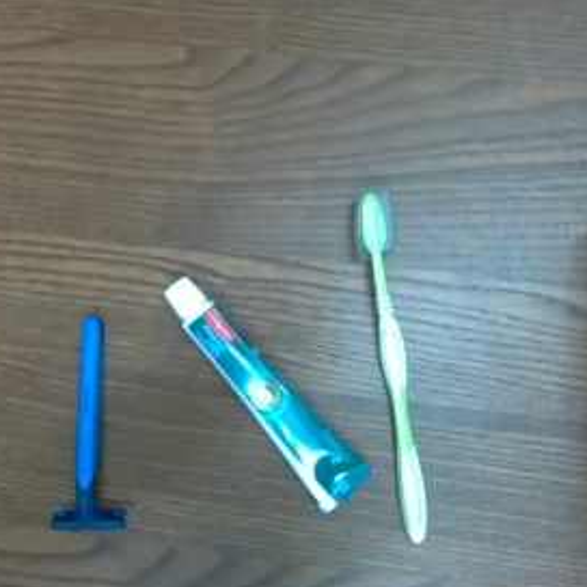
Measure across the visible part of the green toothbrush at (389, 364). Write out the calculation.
Real size ≈ 18.4 cm
Opposite edges: (370, 192), (410, 538)
Size in the image = √((410 − 370)² + (538 − 192)²) = 348 px
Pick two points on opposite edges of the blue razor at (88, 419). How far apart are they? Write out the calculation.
Real size ≈ 11.3 cm
Opposite edges: (88, 316), (88, 529)
Size in the image = 529 − 316 = 213 px
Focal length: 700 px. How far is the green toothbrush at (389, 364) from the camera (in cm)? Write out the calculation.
Distance from the camera = focal length × real size ÷ size in the image = 700 × 18.4 ÷ 348 = 37.0 cm
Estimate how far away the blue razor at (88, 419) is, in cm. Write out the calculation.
Distance from the camera = focal length × real size ÷ size in the image = 700 × 11.3 ÷ 213 = 37.1 cm
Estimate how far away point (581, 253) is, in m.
0.391
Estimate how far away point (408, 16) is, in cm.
41.6
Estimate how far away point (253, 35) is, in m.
0.418
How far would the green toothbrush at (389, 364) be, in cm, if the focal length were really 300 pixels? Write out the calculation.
Distance from the camera = focal length × real size ÷ size in the image = 300 × 18.4 ÷ 348 = 15.9 cm
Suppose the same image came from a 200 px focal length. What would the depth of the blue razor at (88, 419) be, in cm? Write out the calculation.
Distance from the camera = focal length × real size ÷ size in the image = 200 × 11.3 ÷ 213 = 10.6 cm
